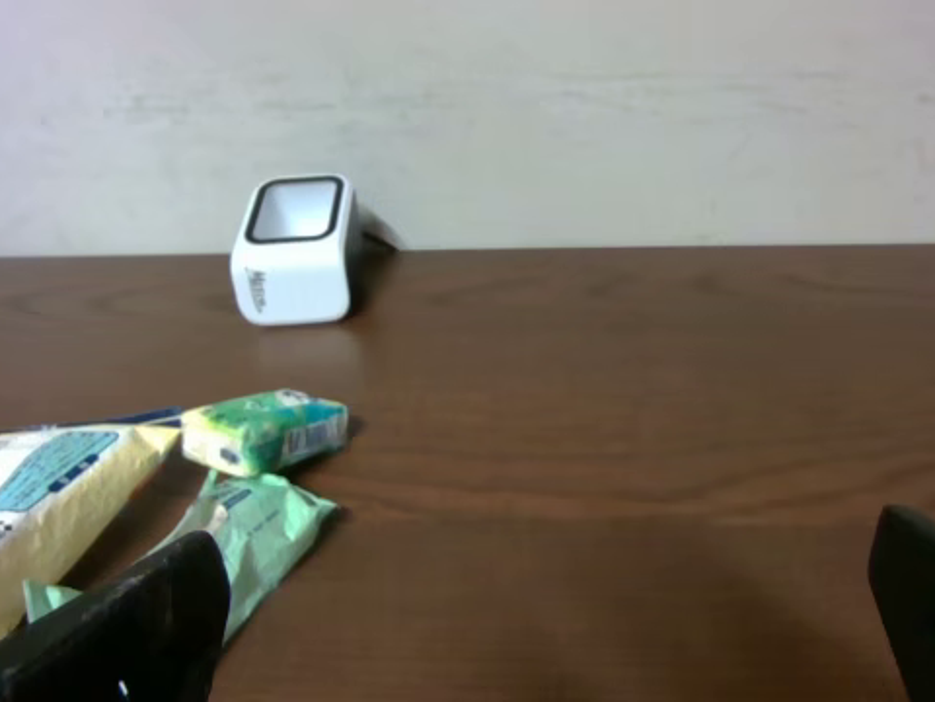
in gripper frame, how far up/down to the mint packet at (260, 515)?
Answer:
Move 118mm down.
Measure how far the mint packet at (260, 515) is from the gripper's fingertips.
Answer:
It measures 233mm.
